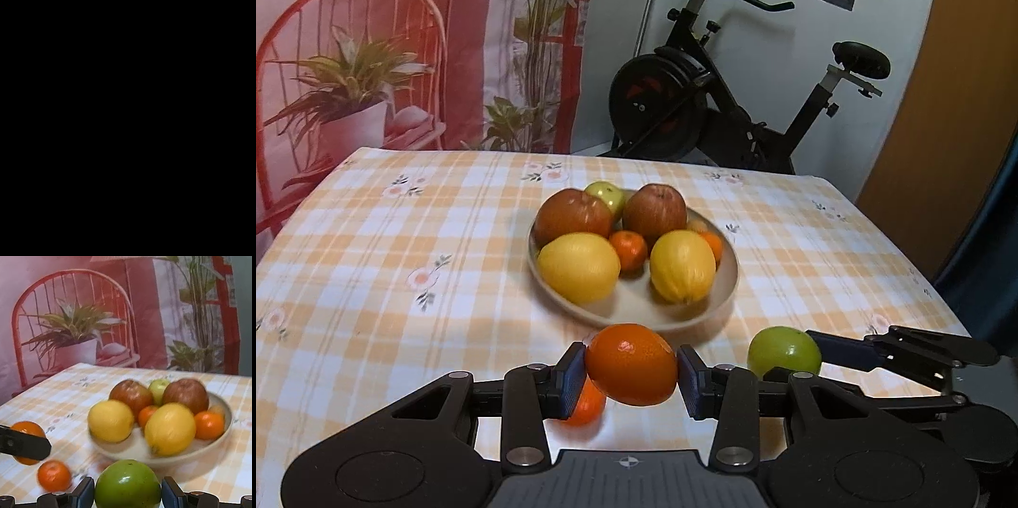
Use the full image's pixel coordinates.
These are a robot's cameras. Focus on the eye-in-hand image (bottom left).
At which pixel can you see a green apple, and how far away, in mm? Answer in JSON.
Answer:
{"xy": [127, 493], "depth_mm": 124}

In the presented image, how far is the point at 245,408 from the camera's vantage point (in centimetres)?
35.1

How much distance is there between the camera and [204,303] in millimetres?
929

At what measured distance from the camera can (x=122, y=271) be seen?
0.785 meters

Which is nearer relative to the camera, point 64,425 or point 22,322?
point 64,425

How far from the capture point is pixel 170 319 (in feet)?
2.967

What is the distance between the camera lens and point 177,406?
273 mm

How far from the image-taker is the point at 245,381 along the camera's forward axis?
0.449 m

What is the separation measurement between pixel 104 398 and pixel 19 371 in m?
0.423

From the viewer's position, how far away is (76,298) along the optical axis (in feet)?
2.493

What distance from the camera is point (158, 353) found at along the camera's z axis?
0.929 m

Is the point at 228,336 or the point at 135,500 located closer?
the point at 135,500

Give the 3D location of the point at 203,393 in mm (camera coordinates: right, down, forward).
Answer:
(104, 13, 316)

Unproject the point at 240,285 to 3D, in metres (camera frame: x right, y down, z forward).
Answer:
(0.668, -0.606, 1.272)

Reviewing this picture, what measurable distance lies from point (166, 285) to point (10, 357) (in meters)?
0.600

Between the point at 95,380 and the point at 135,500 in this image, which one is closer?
the point at 135,500

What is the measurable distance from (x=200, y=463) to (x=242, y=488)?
0.196 ft

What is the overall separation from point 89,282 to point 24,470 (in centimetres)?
64.2
